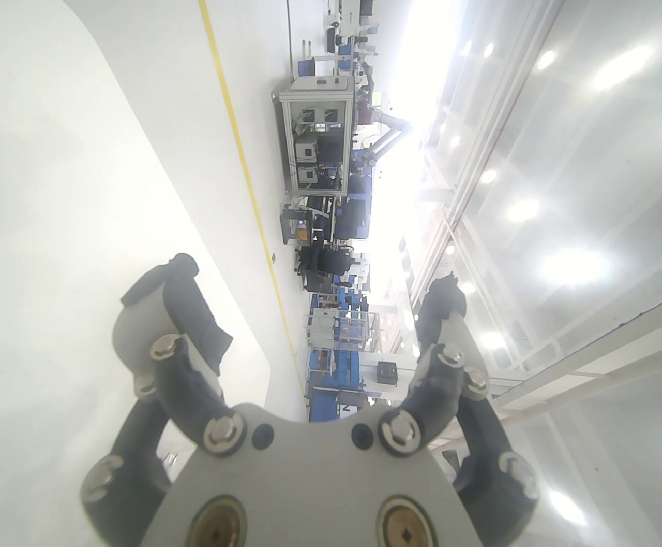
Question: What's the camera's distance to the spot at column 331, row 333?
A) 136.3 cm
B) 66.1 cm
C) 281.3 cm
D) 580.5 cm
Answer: D

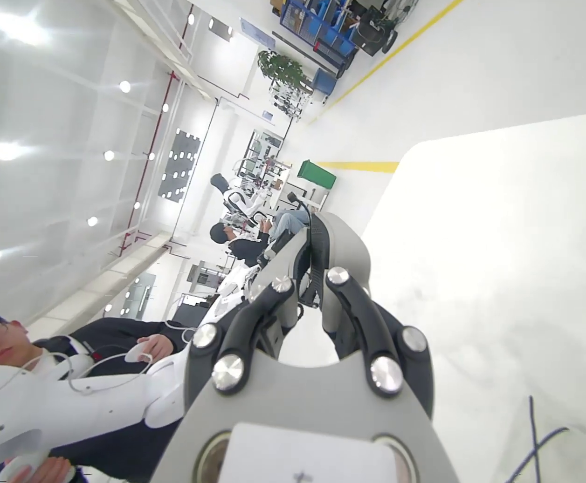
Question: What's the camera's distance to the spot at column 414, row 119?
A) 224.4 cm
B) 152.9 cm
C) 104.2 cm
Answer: B

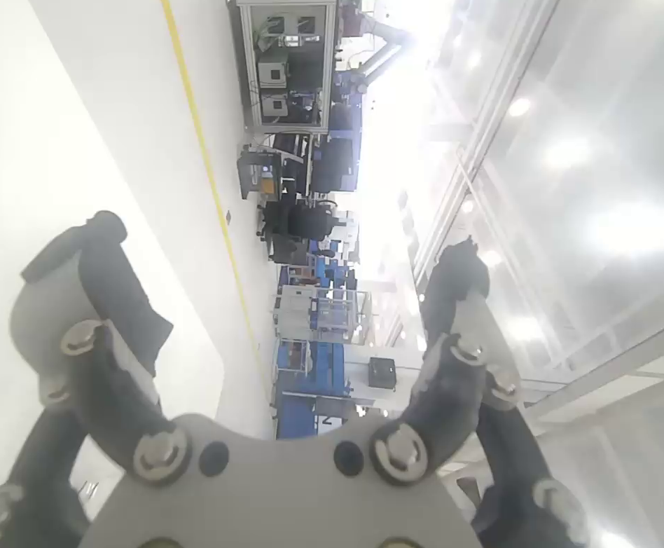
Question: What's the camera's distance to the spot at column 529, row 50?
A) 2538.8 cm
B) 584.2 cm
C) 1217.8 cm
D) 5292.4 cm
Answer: B

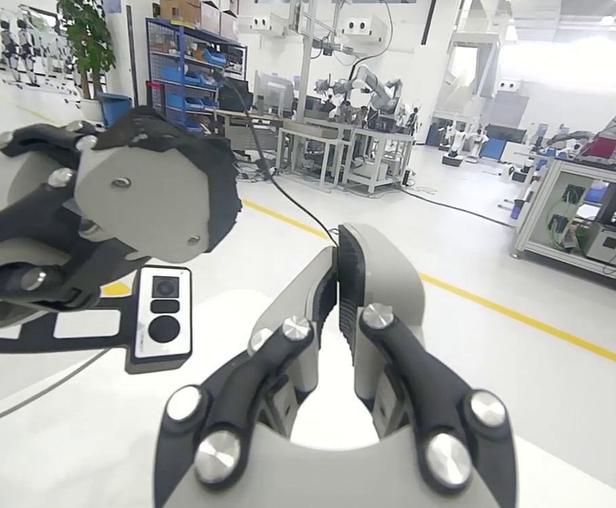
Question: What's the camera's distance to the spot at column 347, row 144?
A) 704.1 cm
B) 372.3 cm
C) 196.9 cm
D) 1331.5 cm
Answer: B

